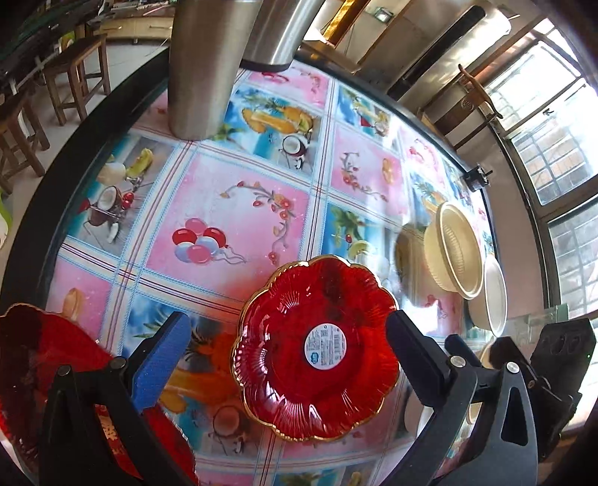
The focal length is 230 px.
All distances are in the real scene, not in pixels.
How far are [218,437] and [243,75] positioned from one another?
0.435 metres

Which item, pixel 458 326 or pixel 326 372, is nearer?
pixel 326 372

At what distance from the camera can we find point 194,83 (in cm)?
14.9

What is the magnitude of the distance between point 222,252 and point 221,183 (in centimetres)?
6.8

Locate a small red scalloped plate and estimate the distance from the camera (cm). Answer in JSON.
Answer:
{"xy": [317, 347], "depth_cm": 19.2}

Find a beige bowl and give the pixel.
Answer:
[452, 254]

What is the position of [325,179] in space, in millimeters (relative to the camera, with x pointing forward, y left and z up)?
(257, -45, 76)

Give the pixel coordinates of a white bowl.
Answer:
(493, 295)

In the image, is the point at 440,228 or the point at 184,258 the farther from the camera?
the point at 440,228

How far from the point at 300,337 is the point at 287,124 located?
0.246 metres

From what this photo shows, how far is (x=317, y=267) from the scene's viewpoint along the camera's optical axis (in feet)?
0.627

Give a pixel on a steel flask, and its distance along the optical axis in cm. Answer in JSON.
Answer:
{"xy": [201, 67], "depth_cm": 13.5}

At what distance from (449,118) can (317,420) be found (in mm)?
1748

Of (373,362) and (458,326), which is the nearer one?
(373,362)

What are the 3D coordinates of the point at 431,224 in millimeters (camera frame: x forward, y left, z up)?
(270, -198, 28)

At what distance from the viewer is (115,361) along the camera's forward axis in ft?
0.198

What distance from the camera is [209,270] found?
180mm

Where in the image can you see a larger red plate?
(44, 373)

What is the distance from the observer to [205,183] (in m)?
0.201

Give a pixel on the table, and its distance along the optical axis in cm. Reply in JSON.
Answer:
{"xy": [239, 209], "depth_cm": 20.6}

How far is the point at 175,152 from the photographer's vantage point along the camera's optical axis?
19.9 cm

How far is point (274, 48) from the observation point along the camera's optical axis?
0.847 feet

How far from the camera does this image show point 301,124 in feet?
0.900
